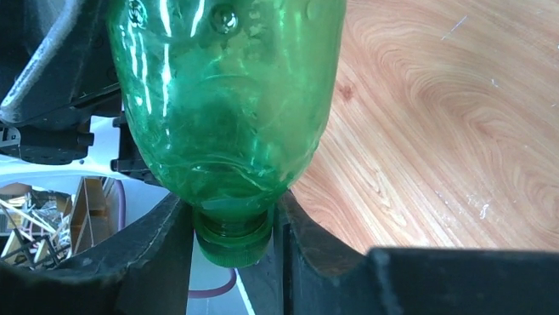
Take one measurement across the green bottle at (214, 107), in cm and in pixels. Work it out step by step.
True size ~ 5.6 cm
Edges: (125, 107), (330, 107)
Size in pixels = 330 - 125 = 205 px
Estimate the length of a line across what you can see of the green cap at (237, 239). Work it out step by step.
True size ~ 2.5 cm
Edges: (198, 241), (270, 239)
Size in pixels = sqrt((270 - 198)**2 + (241 - 239)**2) = 72 px
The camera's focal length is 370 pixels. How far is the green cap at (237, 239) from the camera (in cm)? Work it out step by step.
Distance from the camera = focal length * true size / size in pixels = 370 * 2.5 / 72 = 12.8 cm
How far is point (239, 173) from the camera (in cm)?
9.8
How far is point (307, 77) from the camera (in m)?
0.091
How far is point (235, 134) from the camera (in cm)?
9.2
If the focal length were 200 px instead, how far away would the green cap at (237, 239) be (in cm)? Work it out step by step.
Distance from the camera = focal length * true size / size in pixels = 200 * 2.5 / 72 = 6.9 cm
